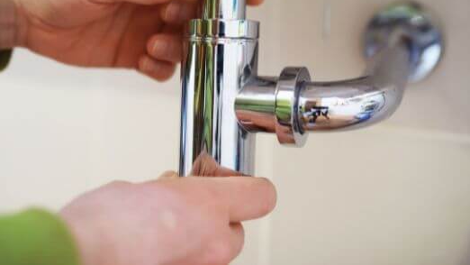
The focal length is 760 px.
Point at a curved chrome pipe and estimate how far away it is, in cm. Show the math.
Location: (346, 99)
Edge pixels: (245, 130), (441, 34)
Span in pixels = √((441 - 245)² + (130 - 34)²) = 218 px
Real span ≈ 15.5 cm
Distance from the camera = focal length · real span / span in pixels = 760 · 15.5 / 218 = 54.0 cm
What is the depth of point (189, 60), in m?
0.55
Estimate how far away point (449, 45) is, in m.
0.69
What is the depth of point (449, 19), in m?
0.68
